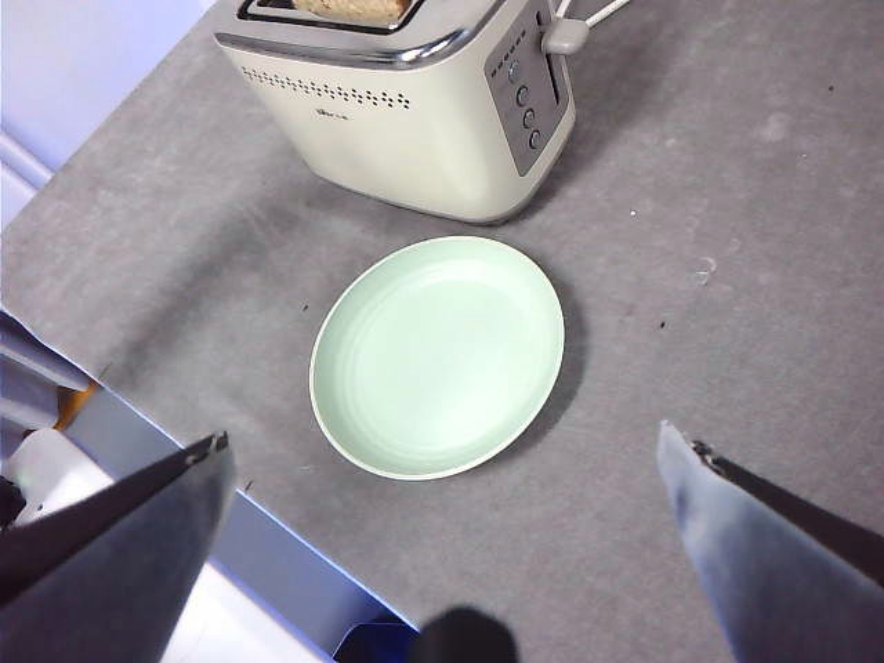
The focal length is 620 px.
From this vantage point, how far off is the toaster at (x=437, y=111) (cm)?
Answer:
about 40.4 cm
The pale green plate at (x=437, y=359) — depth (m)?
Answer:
about 0.474 m
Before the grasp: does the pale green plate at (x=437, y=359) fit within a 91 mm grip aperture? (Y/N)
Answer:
N
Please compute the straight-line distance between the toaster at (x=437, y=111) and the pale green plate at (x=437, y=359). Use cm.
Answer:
about 17.9 cm
